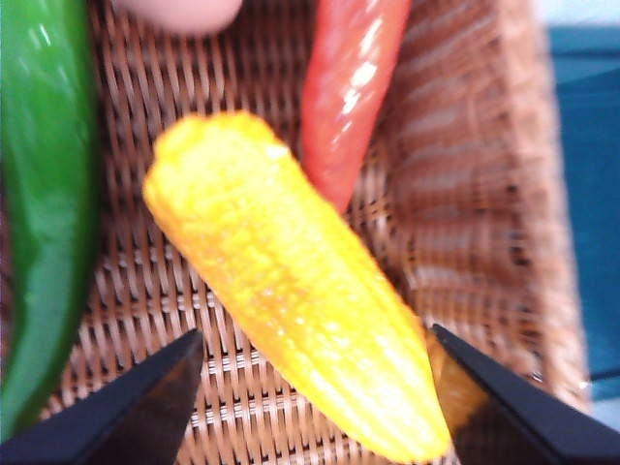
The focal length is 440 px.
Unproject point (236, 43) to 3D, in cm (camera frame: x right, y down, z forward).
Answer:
(-3.0, -7.1, 16.4)

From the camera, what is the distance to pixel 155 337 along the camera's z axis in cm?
16.2

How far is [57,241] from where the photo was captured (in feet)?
0.43

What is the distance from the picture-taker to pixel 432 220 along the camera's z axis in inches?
6.30

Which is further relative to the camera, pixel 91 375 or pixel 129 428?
pixel 91 375

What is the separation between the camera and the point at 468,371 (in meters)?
0.09

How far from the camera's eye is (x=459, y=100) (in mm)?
144

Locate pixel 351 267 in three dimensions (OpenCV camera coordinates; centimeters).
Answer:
(1.0, 1.0, 12.9)

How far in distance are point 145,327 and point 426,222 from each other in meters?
0.11

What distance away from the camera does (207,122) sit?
0.12 m

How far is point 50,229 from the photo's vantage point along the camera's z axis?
0.13 meters

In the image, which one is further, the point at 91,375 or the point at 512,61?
the point at 91,375

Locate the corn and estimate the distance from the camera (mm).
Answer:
[290,320], 127 mm

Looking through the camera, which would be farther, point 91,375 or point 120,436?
point 91,375

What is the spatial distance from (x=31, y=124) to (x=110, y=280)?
0.192 feet

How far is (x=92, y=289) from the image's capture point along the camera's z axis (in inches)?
6.20

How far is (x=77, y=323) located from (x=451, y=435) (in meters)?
0.11

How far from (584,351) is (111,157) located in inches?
8.37
